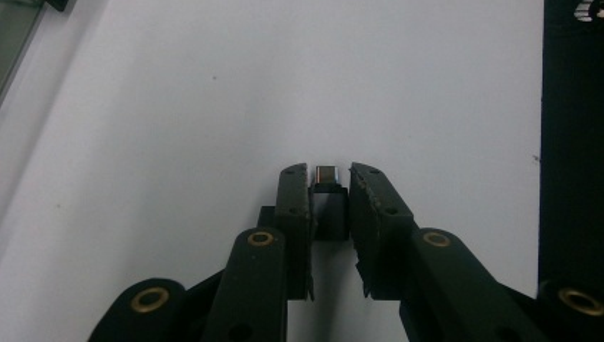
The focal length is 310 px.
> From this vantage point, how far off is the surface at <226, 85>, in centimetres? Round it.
13
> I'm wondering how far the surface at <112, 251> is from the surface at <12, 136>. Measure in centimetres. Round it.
6
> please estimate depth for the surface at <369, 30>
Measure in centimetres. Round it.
13
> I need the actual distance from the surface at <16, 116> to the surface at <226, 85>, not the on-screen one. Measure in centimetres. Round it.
8
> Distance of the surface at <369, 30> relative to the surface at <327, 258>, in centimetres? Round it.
10
